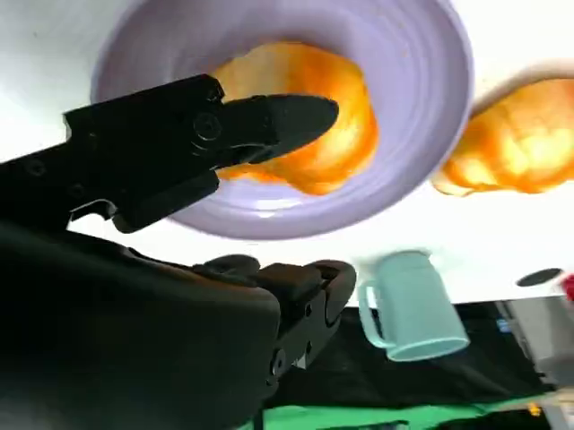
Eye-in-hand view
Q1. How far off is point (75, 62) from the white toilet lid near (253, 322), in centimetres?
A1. not found

Q2. What is the distance between the camera and the plate near (421, 54), in centimetres?
A2. ~17.4cm

